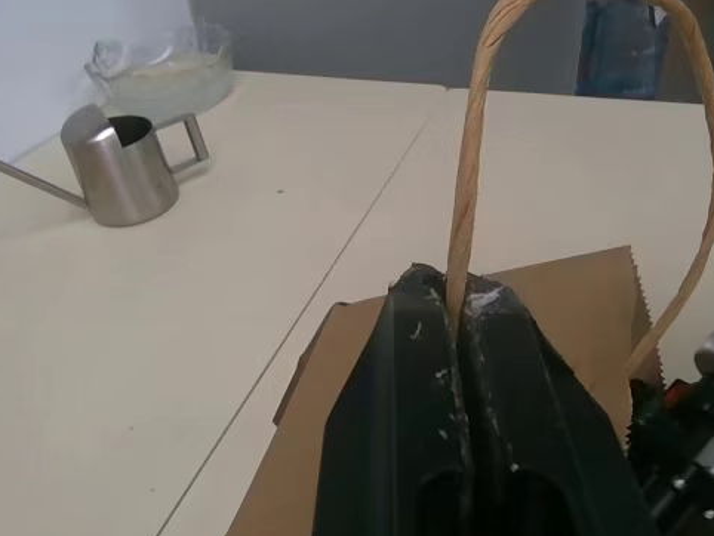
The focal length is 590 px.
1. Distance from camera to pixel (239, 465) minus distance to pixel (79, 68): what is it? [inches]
-15.3
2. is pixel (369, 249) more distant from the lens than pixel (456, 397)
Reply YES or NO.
YES
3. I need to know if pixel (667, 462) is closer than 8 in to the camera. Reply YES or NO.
YES
